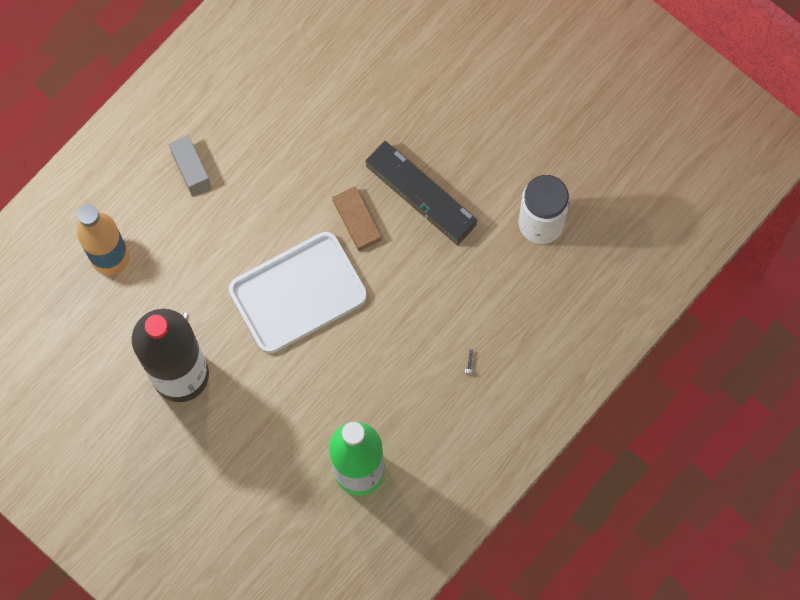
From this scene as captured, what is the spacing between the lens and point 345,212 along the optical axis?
3.331 m

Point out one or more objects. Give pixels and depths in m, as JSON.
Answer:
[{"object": "box", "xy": [421, 193], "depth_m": 3.325}, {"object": "bottle", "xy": [101, 241], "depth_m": 3.183}]

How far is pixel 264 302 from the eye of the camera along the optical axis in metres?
3.317

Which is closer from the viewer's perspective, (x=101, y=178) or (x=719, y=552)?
(x=101, y=178)

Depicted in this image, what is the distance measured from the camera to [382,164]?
131.39 inches

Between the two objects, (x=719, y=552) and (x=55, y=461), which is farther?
(x=719, y=552)

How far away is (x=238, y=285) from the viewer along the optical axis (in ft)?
10.905

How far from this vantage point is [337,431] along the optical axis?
10.070 feet

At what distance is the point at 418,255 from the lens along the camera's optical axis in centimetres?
333.6

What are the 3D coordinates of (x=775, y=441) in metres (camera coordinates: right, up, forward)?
(0.709, -0.267, 4.083)

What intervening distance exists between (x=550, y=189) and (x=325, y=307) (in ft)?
1.294

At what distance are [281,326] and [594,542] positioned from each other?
3.285ft

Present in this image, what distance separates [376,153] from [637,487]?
1.044 meters

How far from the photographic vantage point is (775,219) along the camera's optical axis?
3823 mm

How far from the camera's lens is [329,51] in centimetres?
342.1

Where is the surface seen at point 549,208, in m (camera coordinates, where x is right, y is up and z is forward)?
(0.221, 0.135, 3.202)

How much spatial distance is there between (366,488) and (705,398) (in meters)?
1.112
